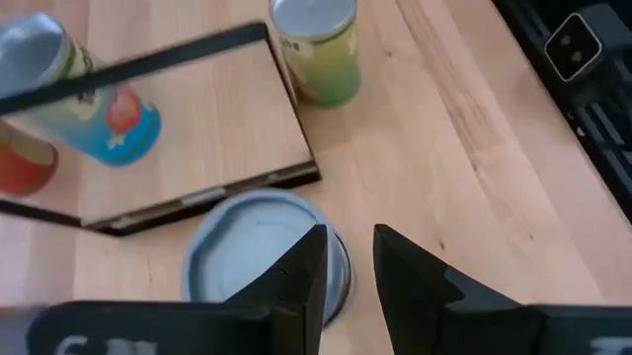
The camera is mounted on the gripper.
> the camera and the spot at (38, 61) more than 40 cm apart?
No.
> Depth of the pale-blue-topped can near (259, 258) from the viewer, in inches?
Approx. 5.3 in.
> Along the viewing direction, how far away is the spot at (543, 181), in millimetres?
Approx. 268 mm.
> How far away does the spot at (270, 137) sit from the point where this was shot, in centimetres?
Approx. 26.5 cm.
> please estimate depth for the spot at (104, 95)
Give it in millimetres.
Approx. 221 mm.
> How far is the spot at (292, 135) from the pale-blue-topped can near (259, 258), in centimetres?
Approx. 14.8 cm.
